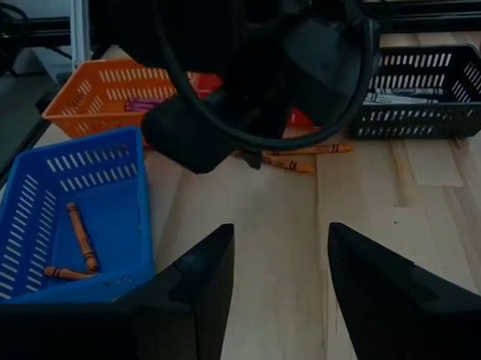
jaw tip to the black basket at pixel column 445, row 69 distance ... 37 centimeters.
the blue basket at pixel column 84, row 171 left or right of hand ... Left.
forward gap from the gripper tips along the gripper's pointing direction to the blue basket at pixel column 84, row 171 ... 21 centimeters.
